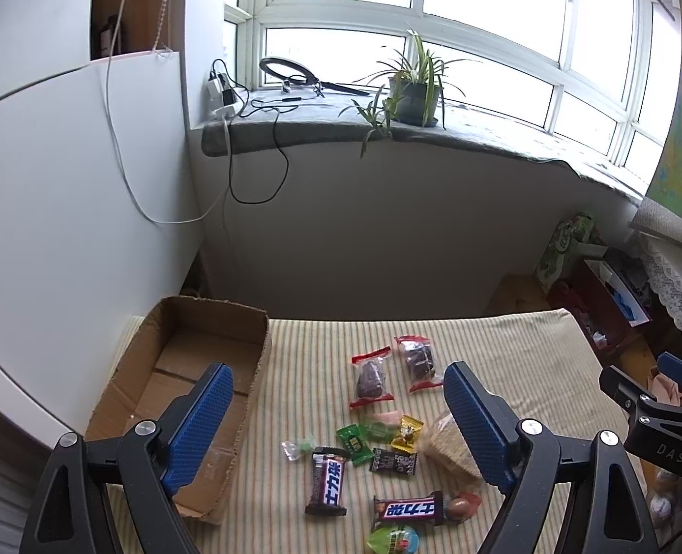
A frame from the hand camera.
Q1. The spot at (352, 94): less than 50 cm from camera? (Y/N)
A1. N

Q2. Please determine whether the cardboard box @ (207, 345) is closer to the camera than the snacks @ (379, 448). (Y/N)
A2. N

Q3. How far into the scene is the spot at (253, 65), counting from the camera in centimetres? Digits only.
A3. 103

